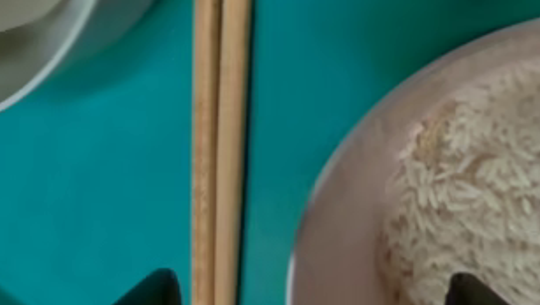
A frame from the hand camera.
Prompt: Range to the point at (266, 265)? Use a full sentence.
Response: From the viewpoint of this photo, the point at (266, 265) is 6.9 inches away.

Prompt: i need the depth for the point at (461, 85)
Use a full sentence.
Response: The point at (461, 85) is at a depth of 5.3 inches.

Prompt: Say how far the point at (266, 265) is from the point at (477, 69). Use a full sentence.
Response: Measured in 3D, the distance from the point at (266, 265) to the point at (477, 69) is 3.3 inches.

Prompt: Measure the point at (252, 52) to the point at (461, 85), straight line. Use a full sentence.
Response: distance from the point at (252, 52) to the point at (461, 85) is roughly 2.3 inches

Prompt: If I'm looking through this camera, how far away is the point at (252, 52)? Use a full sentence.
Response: The point at (252, 52) is at a depth of 6.2 inches.

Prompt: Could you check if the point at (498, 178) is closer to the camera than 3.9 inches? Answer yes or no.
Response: no

